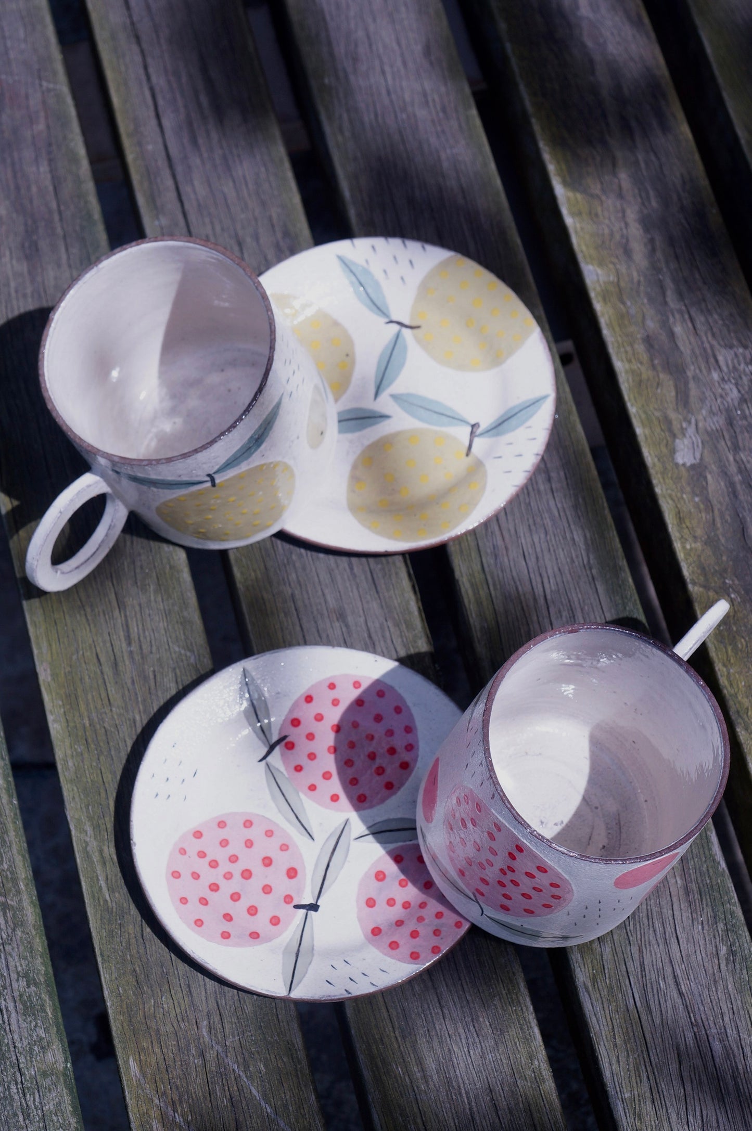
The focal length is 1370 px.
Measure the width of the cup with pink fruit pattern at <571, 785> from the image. about 8.8 centimeters
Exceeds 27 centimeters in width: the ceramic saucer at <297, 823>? no
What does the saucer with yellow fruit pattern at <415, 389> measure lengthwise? about 12.5 centimeters
